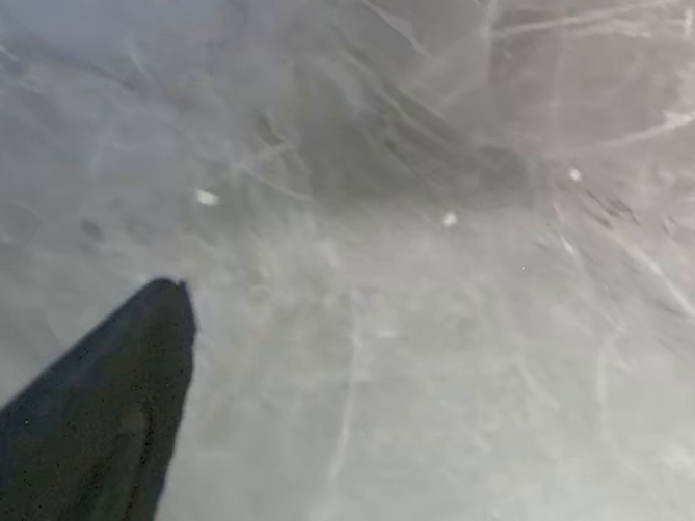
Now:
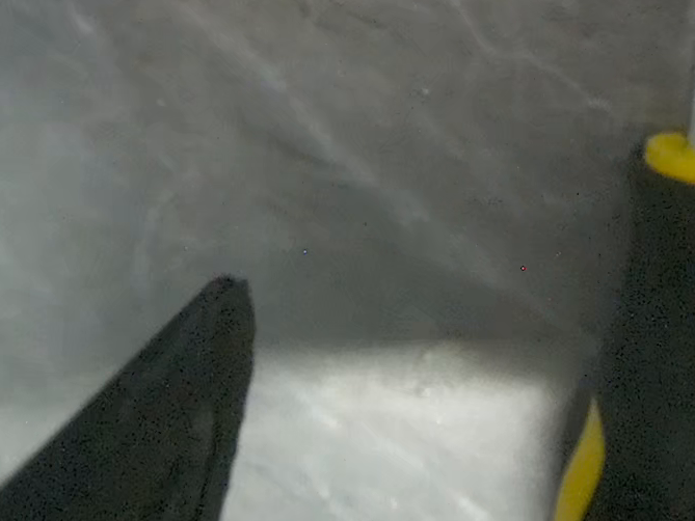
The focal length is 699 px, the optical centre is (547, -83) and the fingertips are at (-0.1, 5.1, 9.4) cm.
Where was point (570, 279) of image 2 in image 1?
out of view
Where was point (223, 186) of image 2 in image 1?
[637, 332]
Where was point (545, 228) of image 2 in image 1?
out of view
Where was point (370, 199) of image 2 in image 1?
out of view
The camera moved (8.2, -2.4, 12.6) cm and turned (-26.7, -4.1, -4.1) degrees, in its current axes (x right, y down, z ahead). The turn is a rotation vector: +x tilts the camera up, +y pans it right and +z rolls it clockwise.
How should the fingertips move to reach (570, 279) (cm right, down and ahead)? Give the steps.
Same point in image 1: out of view, so can't triangulate
Estimated depth ~ 10.3 cm
Right of the camera ~ 0.3 cm
Down from the camera ~ 5.0 cm
From the fingertips = (right, down, depth) - fingertips = (0.3, 5.0, 10.3) - (-0.1, 5.1, 9.4) = (0.4, -0.1, 0.9) cm
Would closing now pinch that exact spot? maybe
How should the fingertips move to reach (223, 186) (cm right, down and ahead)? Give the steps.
Same point in image 1: (637, 332)
Lens distortion: small
Corrected for the turn = (637, 332) rotated by (26.7, 4.1, 4.1) degrees = (658, -26)
Parallax in x = 658 - 223 = 435 px
Pixels from centre = 658 - 547 = 111 px
Depth = (focal length * move right - pixels from centre * move ahead) / parallax = (699 * 8.2 - 111 * 12.6) / 435 = (5731.8 - 1398.6) / 435 = 4333.2 / 435 = 10.0 cm
Right of the camera ~ -4.6 cm
Down from the camera ~ 3.6 cm
From the fingertips = (right, down, depth) - fingertips = (-4.6, 3.6, 10.0) - (-0.1, 5.1, 9.4) = (-4.5, -1.5, 0.6) cm
Would closing now pinch that exact spot? maybe
